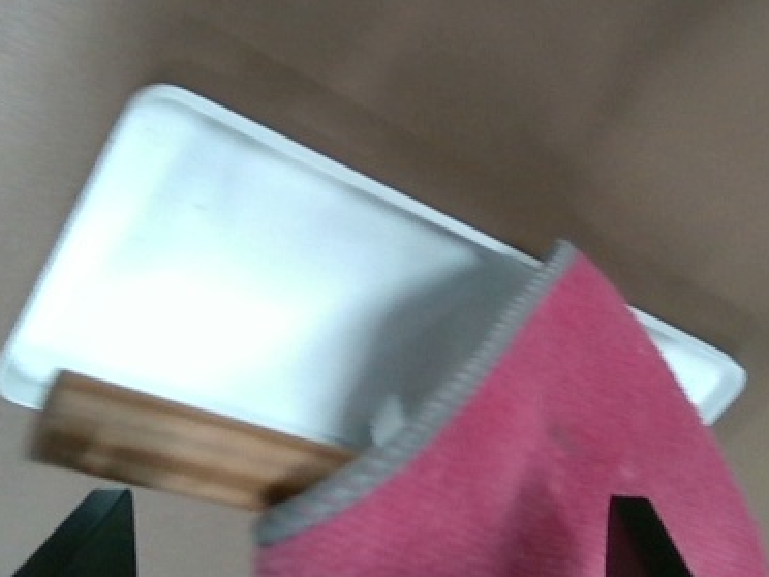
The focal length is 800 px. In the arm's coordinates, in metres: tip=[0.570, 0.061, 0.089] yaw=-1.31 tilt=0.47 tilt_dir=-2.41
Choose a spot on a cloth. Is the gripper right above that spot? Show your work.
Cloth: at (521, 520)
Where the gripper would land: (373, 541)
Error right in the picture ≈ 0.029 m
Error up in the picture ≈ 0.008 m
Picture right, in the arm's axes = (cos(yaw), sin(yaw)) = (cos(-1.31), sin(-1.31)) = (0.258, -0.966)
Picture up, in the arm's axes = (-sin(yaw), cos(yaw)) = (0.966, 0.258)
Move = error right × picture right + error up × picture up = 0.029 × (0.258, -0.966) + 0.008 × (0.966, 0.258) = (0.015, -0.026) m
New position = tip + move = (0.570, 0.061) + (0.015, -0.026) = (0.585, 0.035) m
Distance to move = √(0.015² + (-0.026)²) = 0.030 m
Lined up (within 0.02 m)? 0.030 ≥ 0.02, so no
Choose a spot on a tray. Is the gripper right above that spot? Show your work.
Tray: at (234, 294)
Where the gripper would land: (373, 541)
Error right in the picture ≈ -0.024 m
Error up in the picture ≈ 0.005 m
Picture right, in the arm's axes = (cos(yaw), sin(yaw)) = (cos(-1.31), sin(-1.31)) = (0.258, -0.966)
Picture up, in the arm's axes = (-sin(yaw), cos(yaw)) = (0.966, 0.258)
Move = error right × picture right + error up × picture up = -0.024 × (0.258, -0.966) + 0.005 × (0.966, 0.258) = (-0.001, 0.024) m
New position = tip + move = (0.570, 0.061) + (-0.001, 0.024) = (0.569, 0.085) m
Distance to move = √((-0.001)² + 0.024²) = 0.024 m
Lined up (within 0.02 m)? 0.024 ≥ 0.02, so no
